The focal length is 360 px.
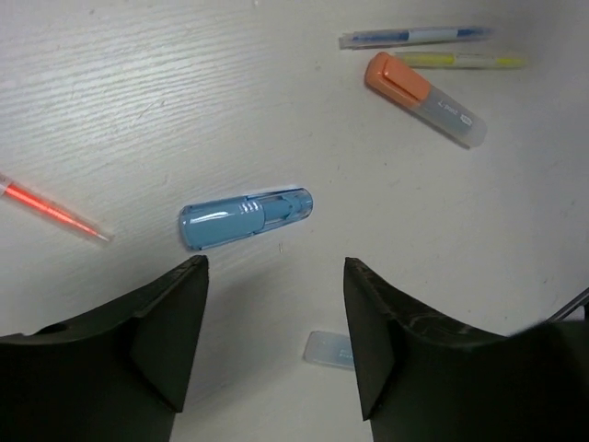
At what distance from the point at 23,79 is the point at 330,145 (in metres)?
0.18

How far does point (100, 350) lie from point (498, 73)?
0.36 m

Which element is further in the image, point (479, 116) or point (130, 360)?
point (479, 116)

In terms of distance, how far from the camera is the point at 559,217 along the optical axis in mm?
364

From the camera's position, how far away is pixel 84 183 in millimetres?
192

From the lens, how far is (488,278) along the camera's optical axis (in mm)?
331

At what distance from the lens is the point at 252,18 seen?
0.714 ft

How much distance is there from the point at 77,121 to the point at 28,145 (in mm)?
26

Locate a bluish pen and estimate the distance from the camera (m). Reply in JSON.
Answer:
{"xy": [414, 37], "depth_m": 0.259}

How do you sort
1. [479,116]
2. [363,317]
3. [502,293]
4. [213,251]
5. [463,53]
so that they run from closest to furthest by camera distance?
1. [363,317]
2. [213,251]
3. [463,53]
4. [479,116]
5. [502,293]

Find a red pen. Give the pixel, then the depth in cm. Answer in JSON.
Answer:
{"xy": [51, 211], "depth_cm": 18.4}

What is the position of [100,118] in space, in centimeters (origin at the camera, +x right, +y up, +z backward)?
(-10.0, 5.7, -19.2)

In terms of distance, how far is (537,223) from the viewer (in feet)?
1.15

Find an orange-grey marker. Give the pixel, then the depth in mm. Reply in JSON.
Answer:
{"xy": [423, 98], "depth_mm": 258}

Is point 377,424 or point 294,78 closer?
point 377,424

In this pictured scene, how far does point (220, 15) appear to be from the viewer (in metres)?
0.21

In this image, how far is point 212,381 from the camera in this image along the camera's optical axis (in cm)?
23.4

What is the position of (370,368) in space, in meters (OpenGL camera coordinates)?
(0.023, -0.039, -0.098)

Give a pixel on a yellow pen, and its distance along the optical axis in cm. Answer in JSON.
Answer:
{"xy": [459, 61], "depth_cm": 27.9}

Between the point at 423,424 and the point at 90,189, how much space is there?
191mm

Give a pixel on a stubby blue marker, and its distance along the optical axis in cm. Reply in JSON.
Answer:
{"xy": [244, 218], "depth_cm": 21.7}

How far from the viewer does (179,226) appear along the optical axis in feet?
0.70
